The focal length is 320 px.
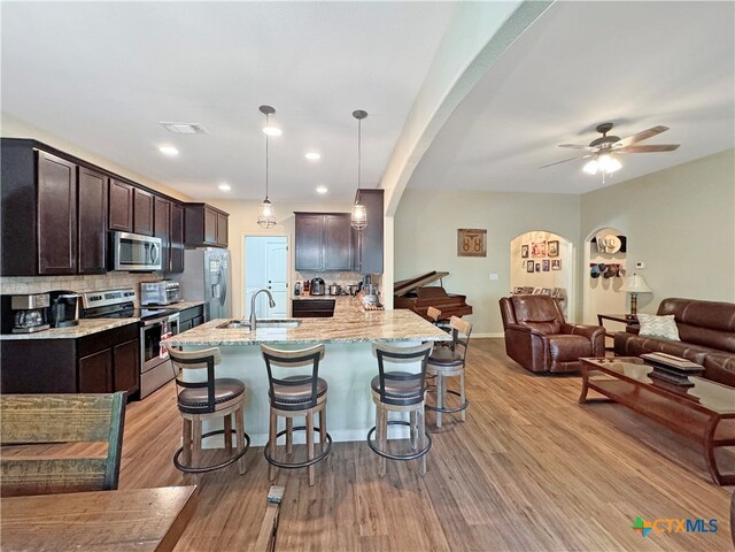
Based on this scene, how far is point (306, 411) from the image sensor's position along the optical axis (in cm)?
208

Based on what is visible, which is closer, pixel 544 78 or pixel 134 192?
pixel 544 78

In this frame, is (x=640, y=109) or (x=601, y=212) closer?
(x=640, y=109)

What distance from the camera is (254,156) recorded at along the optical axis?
12.9ft

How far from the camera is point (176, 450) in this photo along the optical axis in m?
2.53

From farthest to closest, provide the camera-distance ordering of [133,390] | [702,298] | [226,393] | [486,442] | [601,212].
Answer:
[601,212] > [702,298] > [133,390] > [486,442] > [226,393]

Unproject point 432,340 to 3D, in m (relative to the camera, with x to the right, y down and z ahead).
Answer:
(0.50, 0.50, 2.44)

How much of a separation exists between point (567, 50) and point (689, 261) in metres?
4.33

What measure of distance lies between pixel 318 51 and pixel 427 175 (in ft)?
11.3

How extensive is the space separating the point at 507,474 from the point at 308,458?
140 cm

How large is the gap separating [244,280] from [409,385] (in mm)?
5054

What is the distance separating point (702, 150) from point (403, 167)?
13.6 feet

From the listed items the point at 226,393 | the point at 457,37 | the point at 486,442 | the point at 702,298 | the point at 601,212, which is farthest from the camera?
the point at 601,212

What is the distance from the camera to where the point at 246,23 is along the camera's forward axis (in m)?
1.82

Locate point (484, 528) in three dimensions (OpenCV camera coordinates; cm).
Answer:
(66, 142, 178)

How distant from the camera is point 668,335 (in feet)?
13.5

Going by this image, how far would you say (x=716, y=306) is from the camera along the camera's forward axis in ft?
12.8

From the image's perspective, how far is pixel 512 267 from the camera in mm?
8875

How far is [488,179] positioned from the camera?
5512 millimetres

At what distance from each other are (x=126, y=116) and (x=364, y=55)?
2332mm

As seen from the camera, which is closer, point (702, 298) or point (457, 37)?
point (457, 37)

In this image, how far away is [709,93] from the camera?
267 centimetres

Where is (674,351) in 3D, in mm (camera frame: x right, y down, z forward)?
(3654, 895, 3768)
